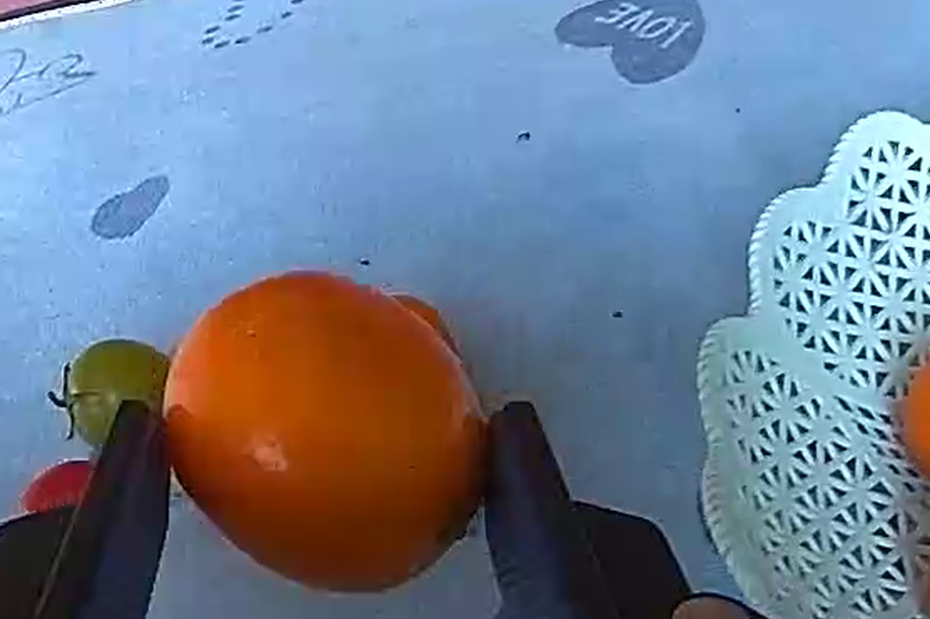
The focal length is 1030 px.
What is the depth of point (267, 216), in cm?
37.8
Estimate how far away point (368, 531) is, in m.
0.115
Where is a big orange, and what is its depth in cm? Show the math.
Pixel: (324, 419)
Edges: (223, 531), (431, 324)
Span in pixels = sqrt((431 - 223)**2 + (531 - 324)**2) = 293 px
True span ~ 3.6 cm
Distance = focal length * true span / span in pixels = 1030 * 3.6 / 293 = 12.7 cm
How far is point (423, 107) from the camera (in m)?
0.404
